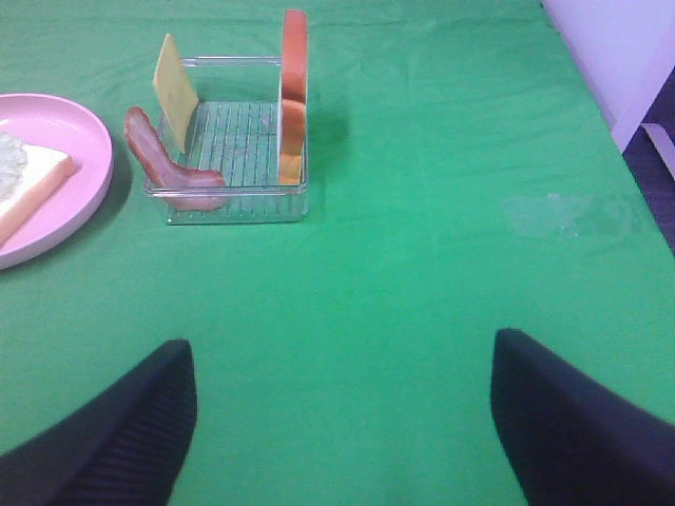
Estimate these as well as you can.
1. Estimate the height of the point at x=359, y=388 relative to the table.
0.0 cm.
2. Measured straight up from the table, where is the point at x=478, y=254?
0.0 cm.
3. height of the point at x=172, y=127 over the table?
3.1 cm.
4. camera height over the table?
34.7 cm.
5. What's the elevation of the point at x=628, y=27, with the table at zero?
6.6 cm.
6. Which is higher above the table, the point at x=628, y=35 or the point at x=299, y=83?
The point at x=299, y=83.
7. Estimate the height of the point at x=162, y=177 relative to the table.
4.4 cm.
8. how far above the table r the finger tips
23.5 cm.
